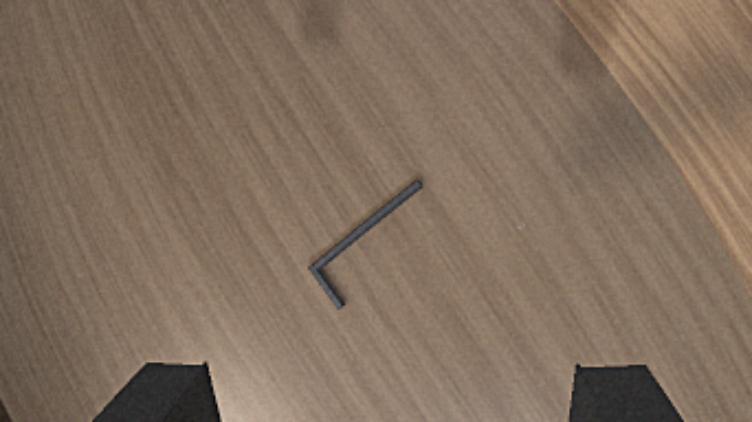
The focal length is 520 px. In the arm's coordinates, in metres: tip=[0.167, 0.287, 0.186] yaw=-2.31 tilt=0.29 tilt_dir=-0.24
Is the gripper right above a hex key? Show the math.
Hex key: at (355, 236)
Going straight down, the gripper lands at: (450, 326)
Error right in the image: about -0.031 m
Error up in the image: about 0.031 m
Image right, in the arm's axes = (cos(yaw), sin(yaw)) = (cos(-2.31), sin(-2.31)) = (-0.674, -0.739)
Image up, in the arm's axes = (-sin(yaw), cos(yaw)) = (0.739, -0.674)
Move = error right * image right + error up * image up = -0.031 * (-0.674, -0.739) + 0.031 * (0.739, -0.674) = (0.044, 0.002) m
Target = tip + move = (0.167, 0.287) + (0.044, 0.002) = (0.211, 0.289) m
Distance to move = sqrt(0.044^2 + 0.002^2) = 0.044 m
Lined up (within 0.02 m)? 0.044 >= 0.02, so no
